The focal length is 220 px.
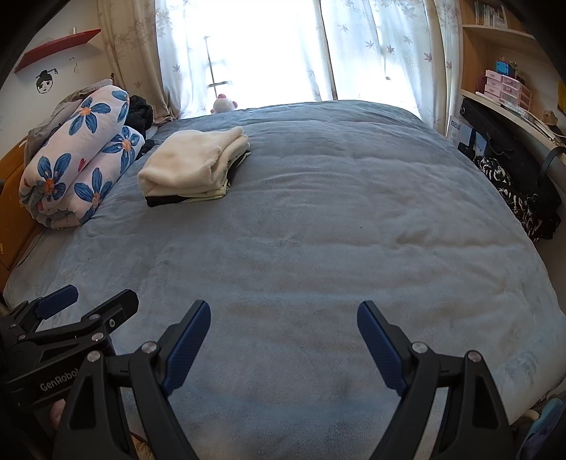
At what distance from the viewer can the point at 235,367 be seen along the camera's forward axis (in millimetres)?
243

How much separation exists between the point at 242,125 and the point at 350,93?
2.326 ft

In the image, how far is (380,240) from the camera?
0.376m

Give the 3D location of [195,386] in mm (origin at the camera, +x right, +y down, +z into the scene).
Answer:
(-116, 187, 222)

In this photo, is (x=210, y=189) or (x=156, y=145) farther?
(x=156, y=145)

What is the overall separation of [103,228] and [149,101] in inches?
44.44

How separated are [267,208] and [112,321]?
15.56 inches

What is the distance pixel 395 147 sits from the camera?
62.1 centimetres

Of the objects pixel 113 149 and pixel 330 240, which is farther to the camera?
pixel 113 149

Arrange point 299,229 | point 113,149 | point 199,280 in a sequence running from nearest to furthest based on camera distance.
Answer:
point 199,280 → point 299,229 → point 113,149

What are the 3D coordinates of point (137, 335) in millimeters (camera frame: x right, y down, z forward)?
(-243, 152, 274)

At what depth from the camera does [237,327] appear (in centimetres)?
28.4

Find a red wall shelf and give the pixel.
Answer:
(57,44)

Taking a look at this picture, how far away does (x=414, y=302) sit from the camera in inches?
10.98

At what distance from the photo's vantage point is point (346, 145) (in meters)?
0.646

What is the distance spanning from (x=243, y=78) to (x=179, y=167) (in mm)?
1021

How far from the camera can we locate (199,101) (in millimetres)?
1161

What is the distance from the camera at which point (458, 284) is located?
0.280m
